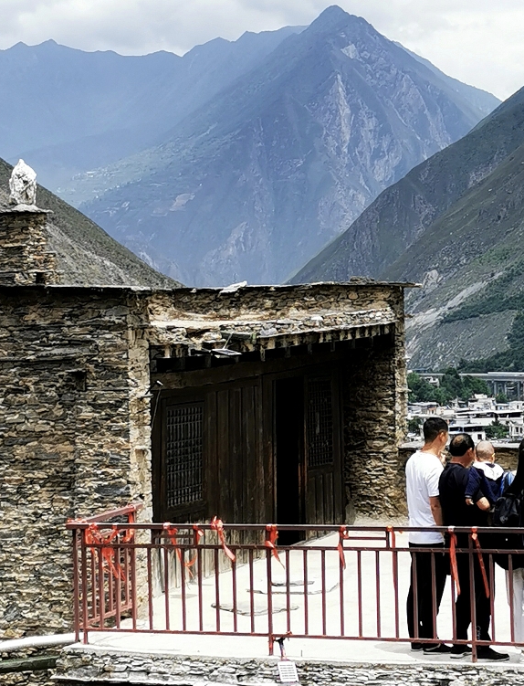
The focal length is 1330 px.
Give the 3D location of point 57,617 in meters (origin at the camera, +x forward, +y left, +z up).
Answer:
(13.24, 1.99, -2.66)

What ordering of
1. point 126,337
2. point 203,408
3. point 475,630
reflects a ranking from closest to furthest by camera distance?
1. point 475,630
2. point 126,337
3. point 203,408

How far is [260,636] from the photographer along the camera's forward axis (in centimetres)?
1202

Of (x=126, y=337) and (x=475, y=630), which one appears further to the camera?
(x=126, y=337)

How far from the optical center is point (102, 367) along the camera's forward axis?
13.2m

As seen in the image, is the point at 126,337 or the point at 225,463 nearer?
the point at 126,337

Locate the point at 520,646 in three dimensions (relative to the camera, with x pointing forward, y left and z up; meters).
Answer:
(11.07, -2.10, -2.45)

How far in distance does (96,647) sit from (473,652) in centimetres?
339

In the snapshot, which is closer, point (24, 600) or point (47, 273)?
point (24, 600)

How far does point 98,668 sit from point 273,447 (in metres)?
5.70

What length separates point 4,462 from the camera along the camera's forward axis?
1344 centimetres

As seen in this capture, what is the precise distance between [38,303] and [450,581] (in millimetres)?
4809

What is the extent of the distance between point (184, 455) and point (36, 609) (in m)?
2.68

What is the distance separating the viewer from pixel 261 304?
15.3 m

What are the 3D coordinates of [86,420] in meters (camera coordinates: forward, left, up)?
(13.25, 1.73, -0.76)

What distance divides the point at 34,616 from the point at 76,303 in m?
3.07

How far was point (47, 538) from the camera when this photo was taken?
525 inches

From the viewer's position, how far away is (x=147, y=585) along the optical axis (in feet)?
44.2

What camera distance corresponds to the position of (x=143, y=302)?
13.4 m

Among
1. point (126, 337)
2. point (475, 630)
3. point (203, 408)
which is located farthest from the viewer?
point (203, 408)

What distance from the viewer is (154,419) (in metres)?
14.6

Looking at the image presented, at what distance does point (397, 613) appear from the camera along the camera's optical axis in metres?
11.3

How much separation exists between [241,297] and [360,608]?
15.4 ft
